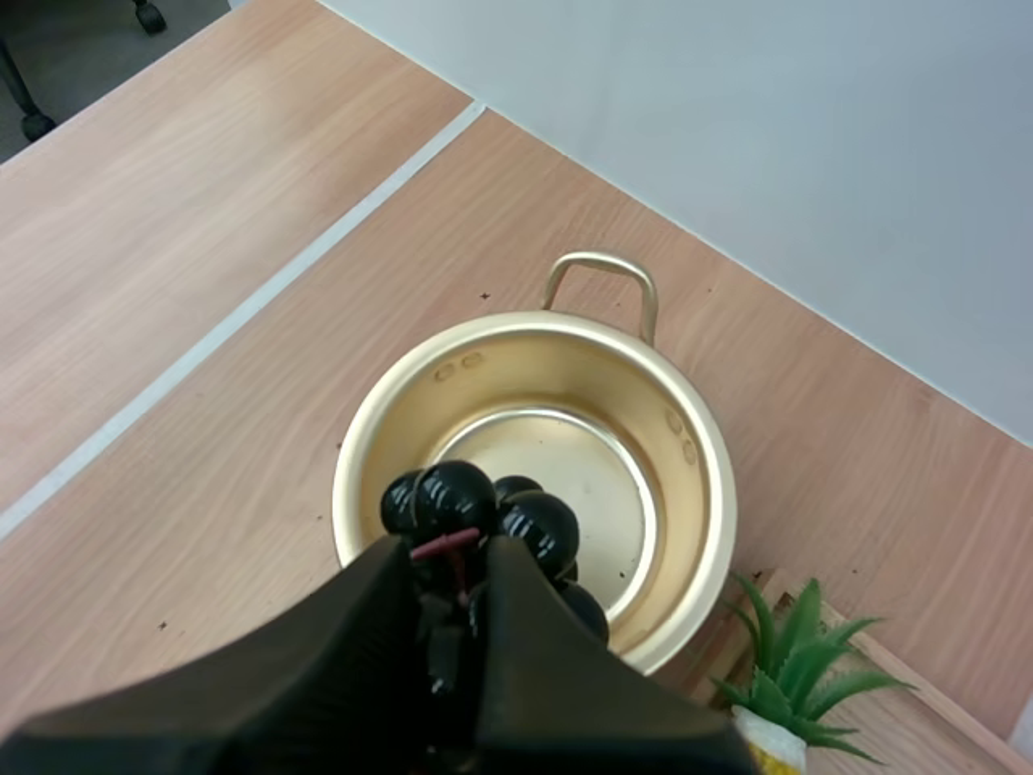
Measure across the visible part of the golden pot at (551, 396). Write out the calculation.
True size ≈ 15.7 cm
Opposite edges: (384, 376), (735, 502)
Size in the image = √((735 − 384)² + (502 − 376)²) = 373 px
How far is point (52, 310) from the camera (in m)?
0.38
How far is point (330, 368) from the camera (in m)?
0.36
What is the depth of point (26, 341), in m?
0.37
